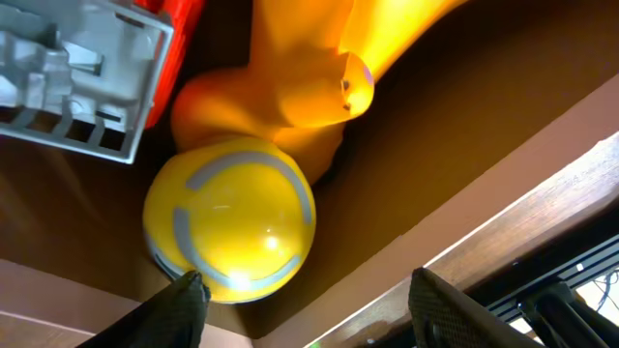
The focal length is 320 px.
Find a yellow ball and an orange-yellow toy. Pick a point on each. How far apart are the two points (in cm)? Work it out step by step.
Yellow ball: at (230, 211), depth ≈ 9.5 cm
Orange-yellow toy: at (261, 114), depth ≈ 10.4 cm
Offset across the image ≈ 3.2 cm
Depth offset = 10.4 − 9.5 = 0.9 cm
Straight-line distance = √(offset across the image² + depth offset²) = √(3.2² + 0.9²) = 3.3 cm
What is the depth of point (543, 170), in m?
0.08
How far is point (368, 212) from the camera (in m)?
0.12
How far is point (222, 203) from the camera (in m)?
0.10
